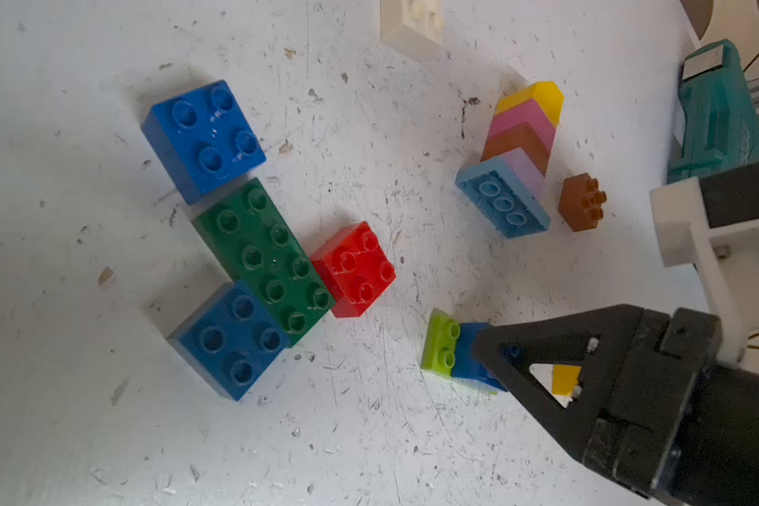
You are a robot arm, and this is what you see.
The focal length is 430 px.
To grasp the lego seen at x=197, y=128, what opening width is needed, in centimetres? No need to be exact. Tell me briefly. Side to side, the width of the lego seen at x=197, y=128 is about 3cm.
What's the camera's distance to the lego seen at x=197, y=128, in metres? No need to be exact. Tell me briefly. The lego seen at x=197, y=128 is at a depth of 0.16m.
